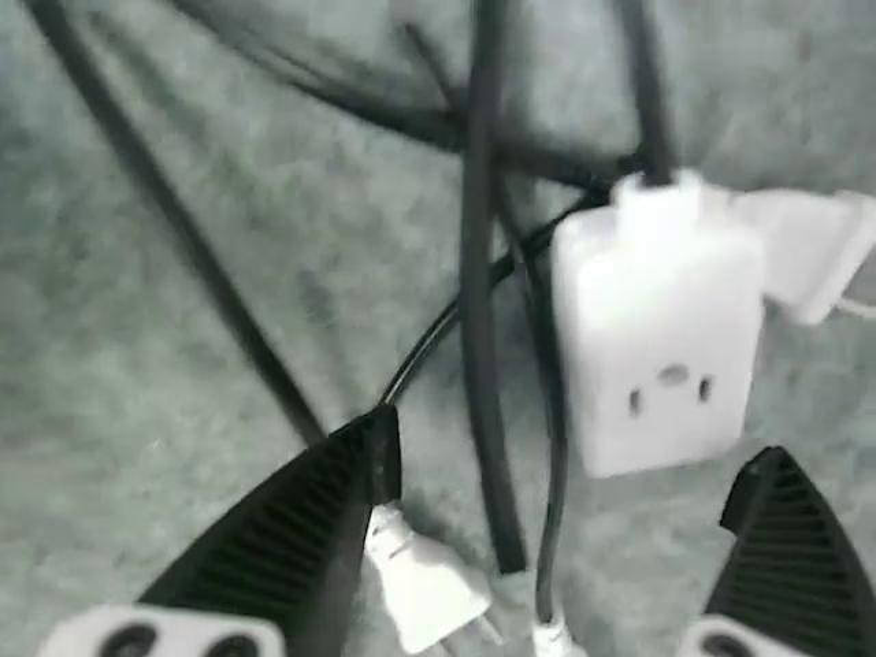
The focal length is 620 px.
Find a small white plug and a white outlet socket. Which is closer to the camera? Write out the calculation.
Small white plug: at (426, 583), depth: about 14.7 cm
White outlet socket: at (657, 329), depth: about 11.0 cm
Comparison: 11.0 < 14.7
Closer: white outlet socket
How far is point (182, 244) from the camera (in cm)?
12.1
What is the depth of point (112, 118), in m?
0.11
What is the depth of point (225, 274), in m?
0.13
